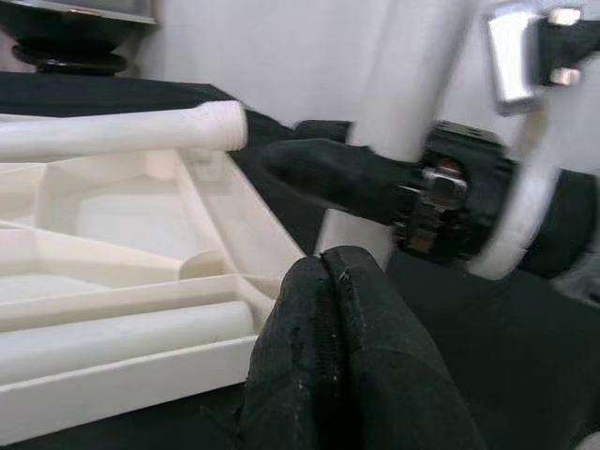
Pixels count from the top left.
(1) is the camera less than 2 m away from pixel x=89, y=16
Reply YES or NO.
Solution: YES
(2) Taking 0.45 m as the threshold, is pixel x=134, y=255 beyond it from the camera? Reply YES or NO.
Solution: NO
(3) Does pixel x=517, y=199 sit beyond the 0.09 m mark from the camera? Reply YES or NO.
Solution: YES
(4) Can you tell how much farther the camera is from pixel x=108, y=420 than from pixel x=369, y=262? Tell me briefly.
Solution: Roughly 0.091 m.
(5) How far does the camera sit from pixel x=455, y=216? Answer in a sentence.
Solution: It's about 0.154 m away.
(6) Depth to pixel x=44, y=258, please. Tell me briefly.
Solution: 0.222 m or so.
